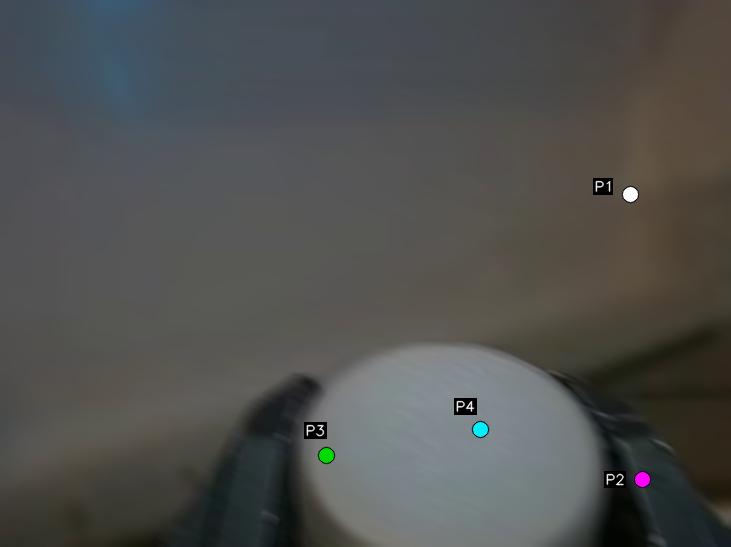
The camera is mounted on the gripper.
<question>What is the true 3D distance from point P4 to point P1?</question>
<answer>29.9 cm</answer>
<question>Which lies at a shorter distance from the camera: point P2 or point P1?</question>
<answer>Point P2</answer>
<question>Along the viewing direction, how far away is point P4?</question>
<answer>7.9 cm</answer>
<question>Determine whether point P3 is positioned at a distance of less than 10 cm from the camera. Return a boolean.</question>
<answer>True</answer>
